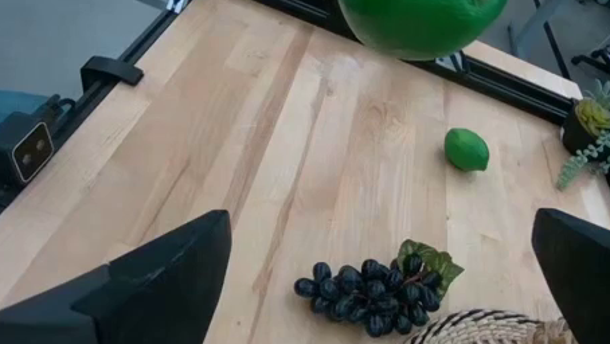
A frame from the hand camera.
Input: How far back from the lens is the spot at (264,0)?
A: 1.503 meters
B: 1.008 meters
C: 0.453 meters
D: 0.675 meters
Output: D
Input: Can you tell me which is farther away, the spot at (524,307) or the spot at (302,31)?
A: the spot at (302,31)
B: the spot at (524,307)
Output: A
Input: Do you think the spot at (515,186) or the spot at (300,260) is closer to the camera?
A: the spot at (300,260)
B: the spot at (515,186)
Output: A
Input: In this picture, how far from the camera is the spot at (539,317)?
A: 0.465 meters
B: 0.308 meters
Output: A
